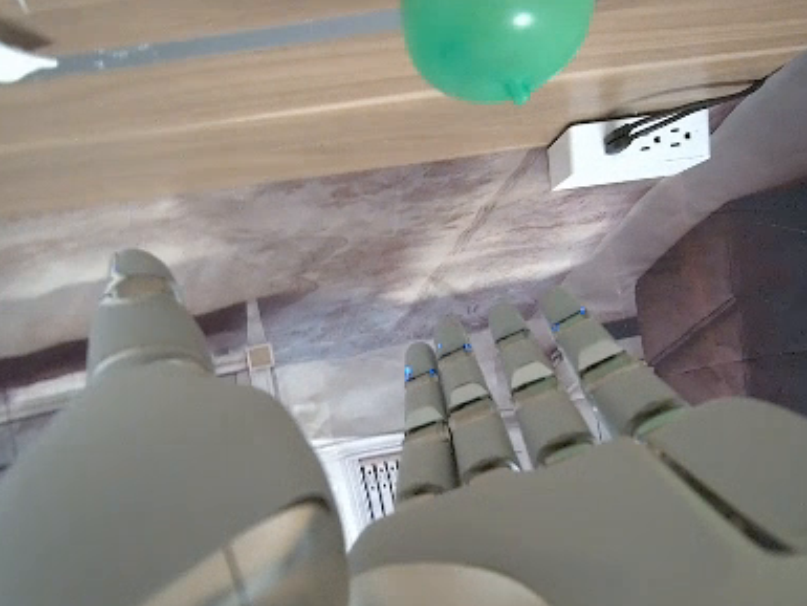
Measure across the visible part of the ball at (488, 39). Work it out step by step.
Actual size ~ 6.4 cm
Opposite edges: (405, 39), (583, 39)
Apparent size = 583 - 405 = 178 px
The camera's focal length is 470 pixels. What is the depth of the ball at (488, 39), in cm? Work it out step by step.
Distance from the camera = focal length * actual size / apparent size = 470 * 6.4 / 178 = 16.9 cm
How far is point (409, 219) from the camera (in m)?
0.525
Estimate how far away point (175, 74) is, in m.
0.286
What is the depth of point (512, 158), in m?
0.528
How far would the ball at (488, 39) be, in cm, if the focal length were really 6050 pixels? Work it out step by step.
Distance from the camera = focal length * actual size / apparent size = 6050 * 6.4 / 178 = 217.5 cm
